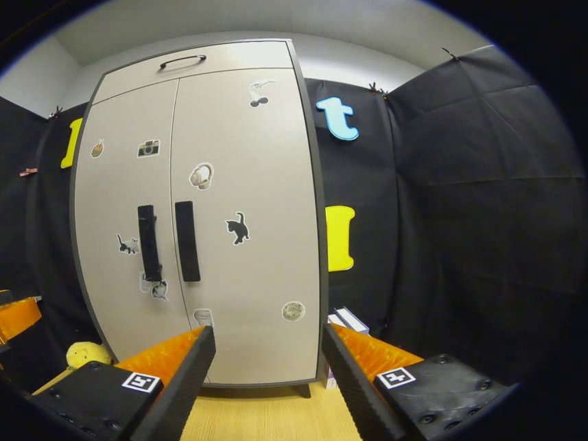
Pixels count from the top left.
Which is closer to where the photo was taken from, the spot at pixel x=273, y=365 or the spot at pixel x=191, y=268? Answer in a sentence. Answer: In this photo, of the spot at pixel x=273, y=365 and the spot at pixel x=191, y=268, the one closer to the camera is the spot at pixel x=191, y=268.
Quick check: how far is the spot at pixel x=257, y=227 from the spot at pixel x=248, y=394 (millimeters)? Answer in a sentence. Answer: The spot at pixel x=257, y=227 and the spot at pixel x=248, y=394 are 563 millimeters apart.
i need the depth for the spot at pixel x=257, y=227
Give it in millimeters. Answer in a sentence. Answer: Along the camera's viewing axis, the spot at pixel x=257, y=227 is 369 millimeters out.
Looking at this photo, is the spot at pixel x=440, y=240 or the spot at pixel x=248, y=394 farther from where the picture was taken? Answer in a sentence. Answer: Seen from the camera, of the spot at pixel x=440, y=240 and the spot at pixel x=248, y=394 the further one is the spot at pixel x=440, y=240.
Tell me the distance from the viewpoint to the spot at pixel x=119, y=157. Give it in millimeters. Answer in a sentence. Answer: From the viewpoint of this photo, the spot at pixel x=119, y=157 is 323 millimeters away.
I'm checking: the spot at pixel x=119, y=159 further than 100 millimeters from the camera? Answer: yes
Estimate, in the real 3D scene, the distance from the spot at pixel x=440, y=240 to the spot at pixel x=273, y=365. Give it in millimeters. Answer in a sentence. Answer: The spot at pixel x=273, y=365 lies at a distance from the spot at pixel x=440, y=240 of about 811 millimeters.
